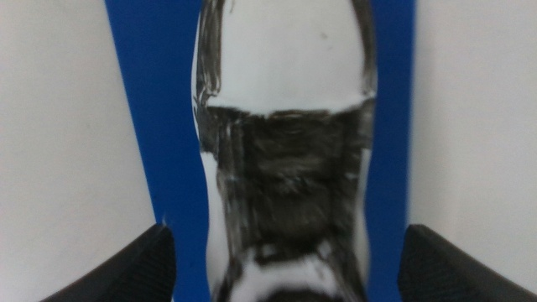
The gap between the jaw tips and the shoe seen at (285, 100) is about 0.049m.
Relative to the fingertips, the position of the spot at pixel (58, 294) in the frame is lower.
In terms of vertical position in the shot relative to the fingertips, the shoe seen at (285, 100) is further up.
